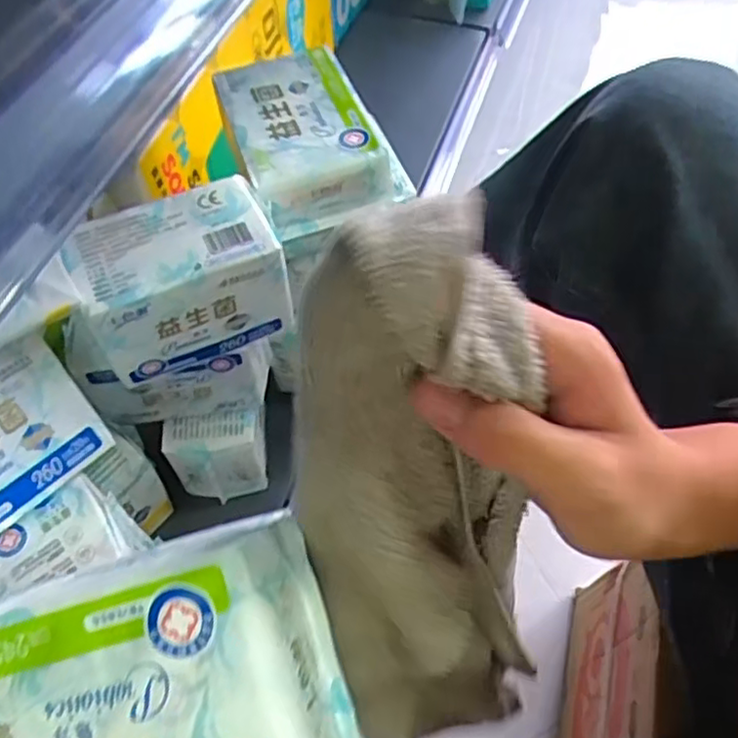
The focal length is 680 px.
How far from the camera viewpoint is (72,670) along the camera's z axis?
0.237 m

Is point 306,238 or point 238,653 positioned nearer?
point 238,653

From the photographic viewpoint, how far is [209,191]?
0.489 metres

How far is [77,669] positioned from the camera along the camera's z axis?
236 millimetres

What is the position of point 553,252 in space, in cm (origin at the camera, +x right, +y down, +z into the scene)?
(12.3, -7.7, 44.9)

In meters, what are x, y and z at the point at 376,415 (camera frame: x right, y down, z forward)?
(0.002, 0.016, 0.231)

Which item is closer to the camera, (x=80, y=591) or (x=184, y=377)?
(x=80, y=591)

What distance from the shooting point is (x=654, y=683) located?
0.471 m

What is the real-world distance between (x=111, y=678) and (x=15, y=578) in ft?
0.811

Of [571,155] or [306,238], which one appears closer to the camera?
[571,155]

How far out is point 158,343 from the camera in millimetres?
487

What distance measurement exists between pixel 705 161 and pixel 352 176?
245 mm

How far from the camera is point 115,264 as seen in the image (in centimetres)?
46.2

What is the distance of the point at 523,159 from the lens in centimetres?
57.9

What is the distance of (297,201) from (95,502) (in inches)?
10.30

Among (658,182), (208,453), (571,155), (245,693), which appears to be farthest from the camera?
(208,453)

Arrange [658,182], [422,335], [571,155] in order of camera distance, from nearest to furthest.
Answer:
[422,335]
[658,182]
[571,155]

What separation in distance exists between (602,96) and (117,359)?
0.378m

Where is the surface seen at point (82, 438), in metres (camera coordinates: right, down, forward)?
(-0.200, 0.049, 0.471)

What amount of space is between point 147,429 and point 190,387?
81mm

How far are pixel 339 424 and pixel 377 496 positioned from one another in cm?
3.1

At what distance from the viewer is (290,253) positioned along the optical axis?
0.569 meters

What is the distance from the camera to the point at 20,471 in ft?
1.440
